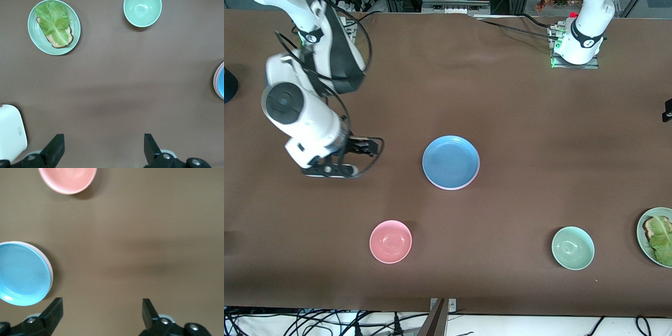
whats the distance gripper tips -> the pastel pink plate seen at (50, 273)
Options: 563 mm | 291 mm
291 mm
